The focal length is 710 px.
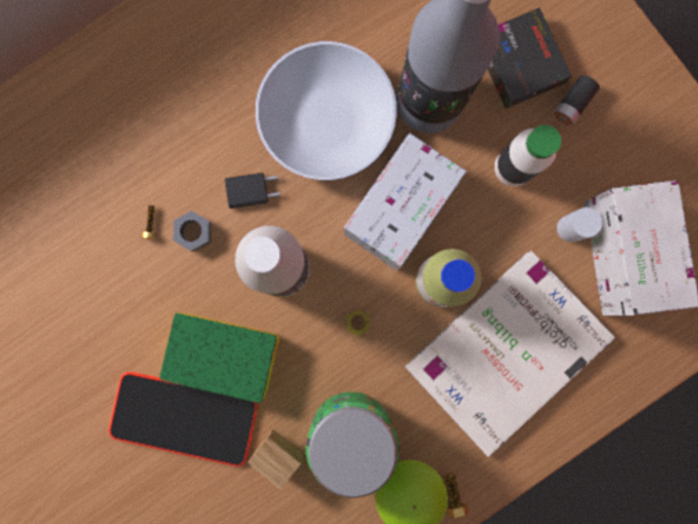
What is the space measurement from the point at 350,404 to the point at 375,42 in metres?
0.41

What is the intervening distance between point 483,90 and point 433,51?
8.74 inches

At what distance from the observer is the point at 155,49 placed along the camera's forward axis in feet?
2.65

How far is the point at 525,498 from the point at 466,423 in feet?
3.36

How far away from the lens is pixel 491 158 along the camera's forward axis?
2.626 ft

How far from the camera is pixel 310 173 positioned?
765mm

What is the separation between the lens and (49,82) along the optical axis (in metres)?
0.80

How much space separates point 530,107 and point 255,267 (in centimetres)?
39.0

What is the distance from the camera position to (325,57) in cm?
78.3

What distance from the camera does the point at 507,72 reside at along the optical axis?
0.78m

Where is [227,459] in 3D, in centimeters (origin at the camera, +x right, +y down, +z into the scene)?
(-13.1, 21.3, 76.6)

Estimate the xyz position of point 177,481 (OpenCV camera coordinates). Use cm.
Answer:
(-18.7, 24.0, 77.2)

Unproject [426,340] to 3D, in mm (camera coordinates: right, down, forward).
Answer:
(85, 86, 785)

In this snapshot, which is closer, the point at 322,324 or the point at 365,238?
the point at 365,238

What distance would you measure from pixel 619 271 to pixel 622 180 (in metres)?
0.13

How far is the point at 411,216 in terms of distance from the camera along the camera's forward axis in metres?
0.72

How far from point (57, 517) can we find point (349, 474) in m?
0.35

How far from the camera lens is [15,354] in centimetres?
78.1

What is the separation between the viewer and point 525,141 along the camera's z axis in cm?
69.0
